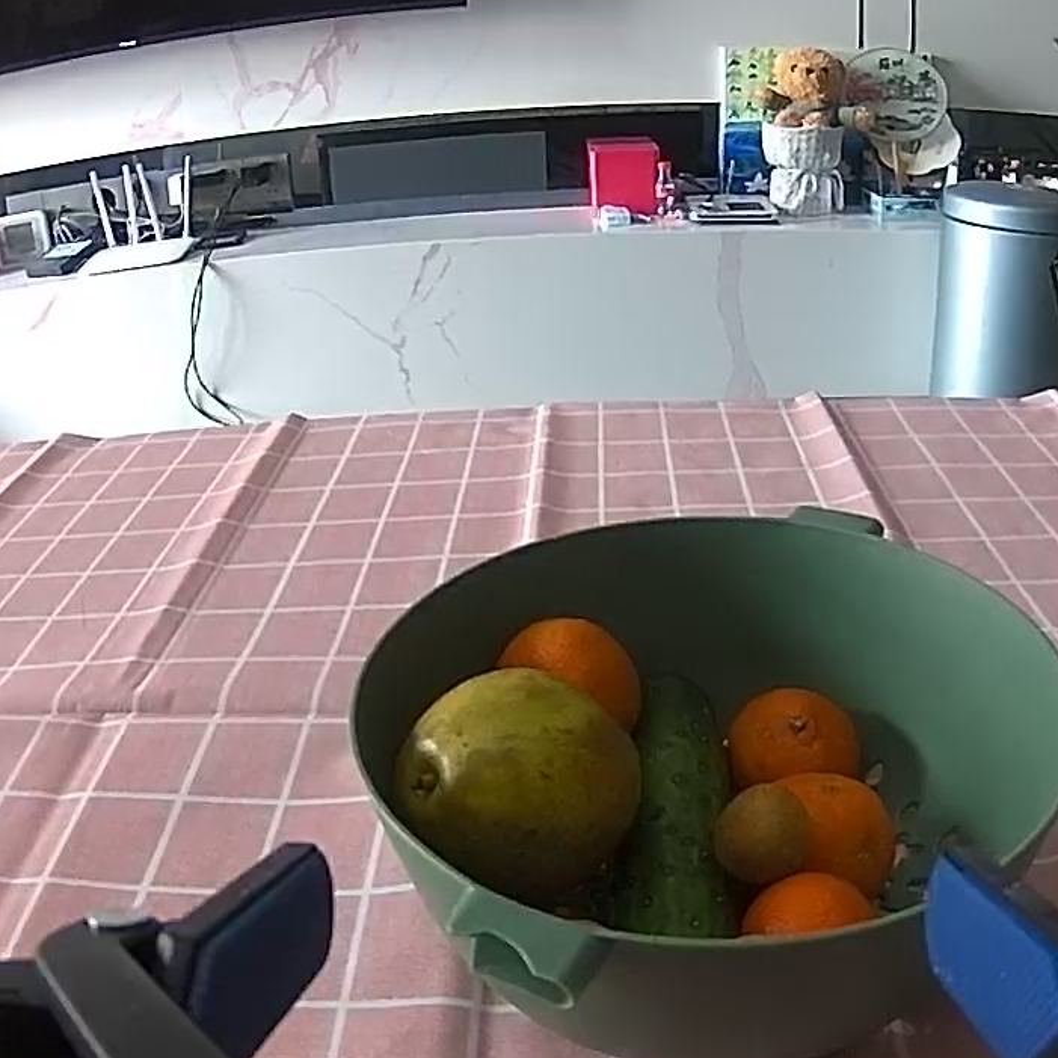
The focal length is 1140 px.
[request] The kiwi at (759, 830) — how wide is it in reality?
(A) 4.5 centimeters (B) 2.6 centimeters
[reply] B
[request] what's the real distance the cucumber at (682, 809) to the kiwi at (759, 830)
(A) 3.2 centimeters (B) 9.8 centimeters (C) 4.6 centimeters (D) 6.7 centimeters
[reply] A
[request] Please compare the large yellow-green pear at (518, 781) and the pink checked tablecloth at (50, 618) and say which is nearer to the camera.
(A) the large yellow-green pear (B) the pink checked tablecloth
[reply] A
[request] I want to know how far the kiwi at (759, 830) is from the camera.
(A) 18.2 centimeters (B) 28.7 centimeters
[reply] B
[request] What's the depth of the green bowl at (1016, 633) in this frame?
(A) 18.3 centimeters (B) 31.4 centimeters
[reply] B
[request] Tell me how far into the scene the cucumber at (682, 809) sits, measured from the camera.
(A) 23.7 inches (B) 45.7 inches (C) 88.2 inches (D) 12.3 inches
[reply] D
